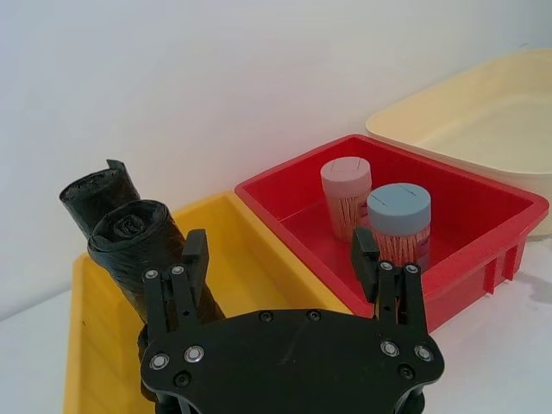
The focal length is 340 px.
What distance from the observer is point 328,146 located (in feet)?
1.638

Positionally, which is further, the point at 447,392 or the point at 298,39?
the point at 298,39

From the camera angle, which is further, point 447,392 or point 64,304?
point 64,304

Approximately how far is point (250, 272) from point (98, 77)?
286 mm

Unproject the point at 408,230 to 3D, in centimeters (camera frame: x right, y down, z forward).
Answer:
(12.4, 2.1, 31.6)

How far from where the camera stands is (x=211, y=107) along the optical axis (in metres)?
0.448

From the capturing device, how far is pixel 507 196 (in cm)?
32.6

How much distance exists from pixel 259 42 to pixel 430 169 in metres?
0.266

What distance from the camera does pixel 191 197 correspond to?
0.490m

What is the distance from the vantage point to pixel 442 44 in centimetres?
54.9

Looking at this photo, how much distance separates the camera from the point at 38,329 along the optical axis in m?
0.413

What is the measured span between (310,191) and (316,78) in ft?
0.530

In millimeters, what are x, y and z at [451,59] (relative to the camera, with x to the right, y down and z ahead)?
(300, -253, 572)

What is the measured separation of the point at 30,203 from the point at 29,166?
5.0 centimetres

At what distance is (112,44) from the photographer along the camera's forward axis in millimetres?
372

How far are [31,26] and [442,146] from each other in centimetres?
55.0

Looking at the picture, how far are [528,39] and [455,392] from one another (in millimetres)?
697

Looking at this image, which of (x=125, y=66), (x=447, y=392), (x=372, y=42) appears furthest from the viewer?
(x=372, y=42)

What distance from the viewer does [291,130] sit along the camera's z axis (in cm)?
50.8

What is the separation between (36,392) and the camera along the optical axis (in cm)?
34.4

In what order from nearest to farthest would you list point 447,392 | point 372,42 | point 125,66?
point 447,392 < point 125,66 < point 372,42

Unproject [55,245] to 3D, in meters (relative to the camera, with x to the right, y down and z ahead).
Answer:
(-0.292, 0.049, 0.447)

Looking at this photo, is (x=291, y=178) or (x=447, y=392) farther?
(x=291, y=178)
